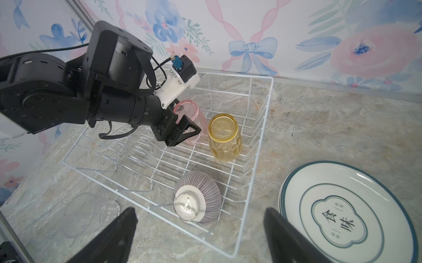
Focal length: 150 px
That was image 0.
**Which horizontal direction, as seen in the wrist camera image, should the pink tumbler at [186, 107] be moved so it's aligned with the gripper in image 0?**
right

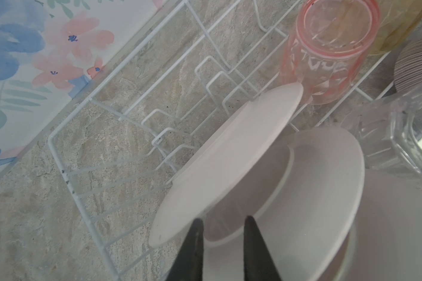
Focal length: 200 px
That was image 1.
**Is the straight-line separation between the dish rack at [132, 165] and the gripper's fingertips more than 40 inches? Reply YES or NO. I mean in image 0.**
NO

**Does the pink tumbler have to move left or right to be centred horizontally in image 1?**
left

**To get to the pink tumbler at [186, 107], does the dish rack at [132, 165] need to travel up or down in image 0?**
up

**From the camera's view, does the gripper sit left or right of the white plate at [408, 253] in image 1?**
left

